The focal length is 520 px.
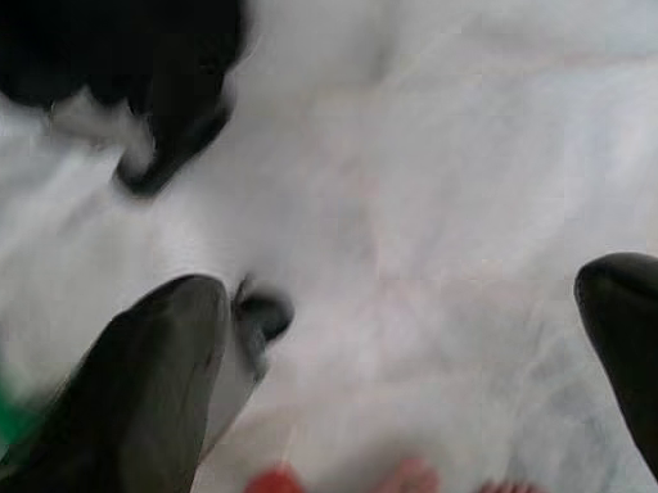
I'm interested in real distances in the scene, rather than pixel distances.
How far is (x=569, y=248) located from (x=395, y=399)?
298mm

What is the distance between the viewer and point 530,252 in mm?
668

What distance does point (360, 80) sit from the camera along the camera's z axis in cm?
64.8

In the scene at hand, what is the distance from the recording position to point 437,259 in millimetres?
670

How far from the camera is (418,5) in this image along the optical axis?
2.091ft

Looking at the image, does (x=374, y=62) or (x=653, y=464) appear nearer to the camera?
(x=653, y=464)

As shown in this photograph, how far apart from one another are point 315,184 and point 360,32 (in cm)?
19.2

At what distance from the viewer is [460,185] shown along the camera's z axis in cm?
66.0

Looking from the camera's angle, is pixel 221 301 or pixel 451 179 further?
pixel 451 179

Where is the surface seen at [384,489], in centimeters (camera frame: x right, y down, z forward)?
(6.8, 29.7, 63.0)

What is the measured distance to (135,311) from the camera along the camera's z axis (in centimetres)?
7.7

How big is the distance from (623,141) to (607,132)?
24mm

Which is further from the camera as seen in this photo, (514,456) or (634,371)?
(514,456)

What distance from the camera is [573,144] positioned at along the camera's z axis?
2.149 feet

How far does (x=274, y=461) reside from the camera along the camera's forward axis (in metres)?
0.67

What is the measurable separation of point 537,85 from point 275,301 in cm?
41.9

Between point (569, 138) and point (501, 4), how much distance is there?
18.3cm

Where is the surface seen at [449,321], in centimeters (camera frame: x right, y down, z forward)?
(15.6, 9.8, 67.9)

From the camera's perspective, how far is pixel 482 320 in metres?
0.68

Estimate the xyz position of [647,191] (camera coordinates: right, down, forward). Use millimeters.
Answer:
(400, -69, 662)

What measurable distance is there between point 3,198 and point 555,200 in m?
0.72
